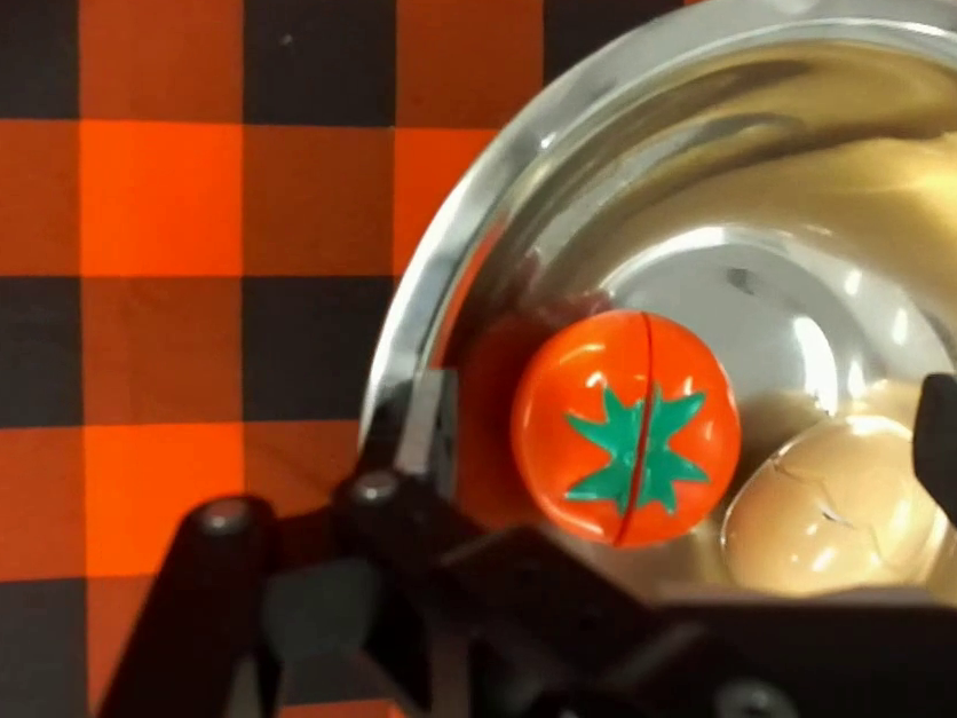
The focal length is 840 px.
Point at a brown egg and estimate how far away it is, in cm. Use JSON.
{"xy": [827, 512], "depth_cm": 21.8}
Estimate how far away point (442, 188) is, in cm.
23.4
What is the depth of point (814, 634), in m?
0.092
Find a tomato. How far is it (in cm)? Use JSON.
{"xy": [592, 443], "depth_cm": 20.3}
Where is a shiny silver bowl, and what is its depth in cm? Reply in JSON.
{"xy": [798, 8], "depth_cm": 16.8}
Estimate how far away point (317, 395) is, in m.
0.232
